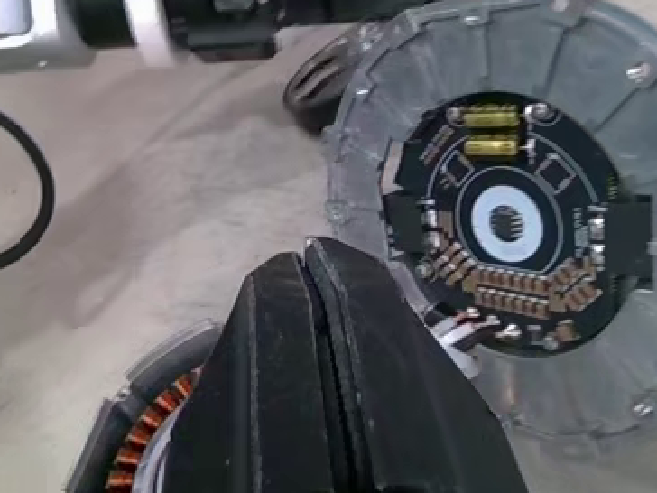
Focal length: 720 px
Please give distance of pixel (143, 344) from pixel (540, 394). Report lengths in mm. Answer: 149 mm
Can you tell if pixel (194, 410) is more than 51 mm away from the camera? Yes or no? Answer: yes
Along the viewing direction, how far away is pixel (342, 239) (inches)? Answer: 7.0 in
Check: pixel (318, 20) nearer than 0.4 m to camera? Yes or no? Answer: yes
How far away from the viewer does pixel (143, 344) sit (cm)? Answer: 25.4 cm
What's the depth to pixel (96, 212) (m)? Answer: 0.317 m
